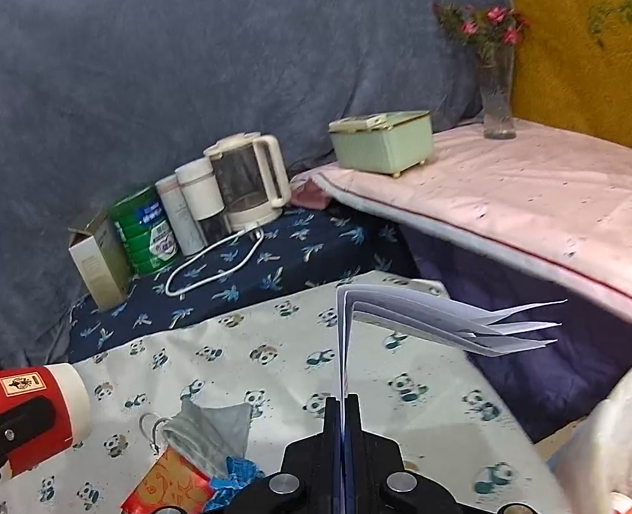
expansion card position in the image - No expansion card in this image.
more remote of the surface at (119, 279) and the surface at (464, 101) - The surface at (464, 101).
measured distance the surface at (317, 409) to the blue scrap seen at (234, 473) - 101 millimetres.
grey mask in view - Yes.
